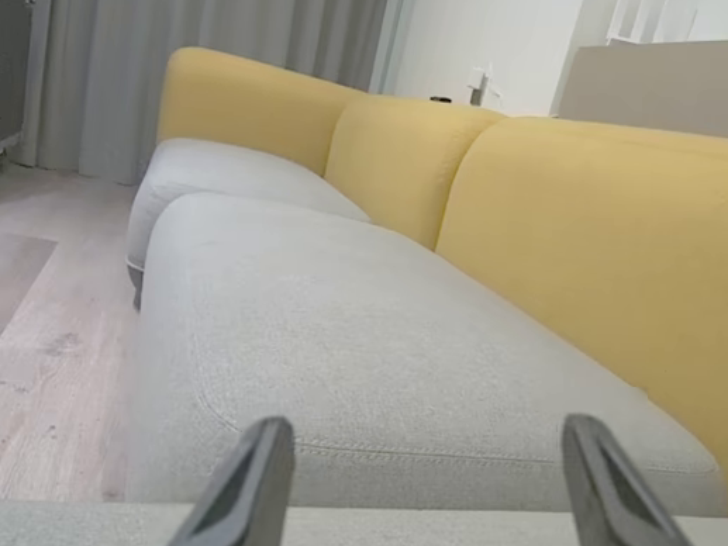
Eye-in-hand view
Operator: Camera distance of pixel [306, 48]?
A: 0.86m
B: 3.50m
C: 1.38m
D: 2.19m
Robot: B
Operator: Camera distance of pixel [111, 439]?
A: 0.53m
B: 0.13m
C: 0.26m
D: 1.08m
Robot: D
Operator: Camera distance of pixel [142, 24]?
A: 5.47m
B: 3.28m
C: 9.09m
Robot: B
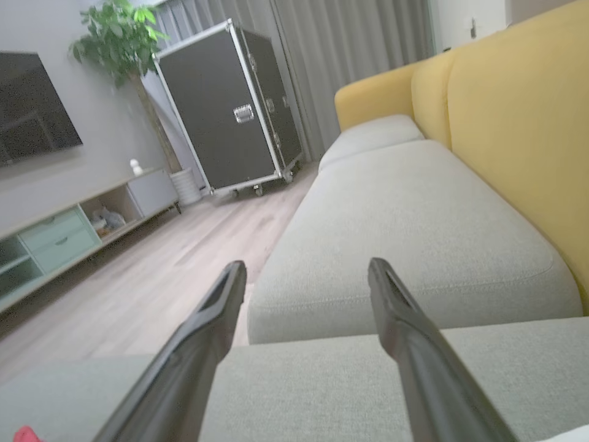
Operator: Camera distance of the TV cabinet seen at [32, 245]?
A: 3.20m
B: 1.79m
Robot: B
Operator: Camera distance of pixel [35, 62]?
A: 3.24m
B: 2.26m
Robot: B
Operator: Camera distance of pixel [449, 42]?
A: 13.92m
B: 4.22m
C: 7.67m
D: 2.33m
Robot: D
